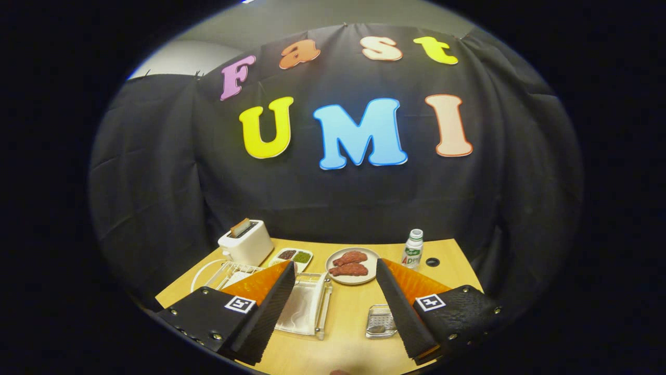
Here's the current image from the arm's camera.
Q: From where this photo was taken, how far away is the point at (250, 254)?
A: I'd estimate 0.565 metres.
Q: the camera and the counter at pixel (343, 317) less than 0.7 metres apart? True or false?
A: True.
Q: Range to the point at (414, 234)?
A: Roughly 0.430 metres from the viewpoint.
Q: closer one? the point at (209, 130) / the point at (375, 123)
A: the point at (375, 123)
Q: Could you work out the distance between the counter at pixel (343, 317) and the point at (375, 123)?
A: Around 0.757 metres, point to point.
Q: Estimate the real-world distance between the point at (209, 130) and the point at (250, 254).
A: Just about 0.883 metres.
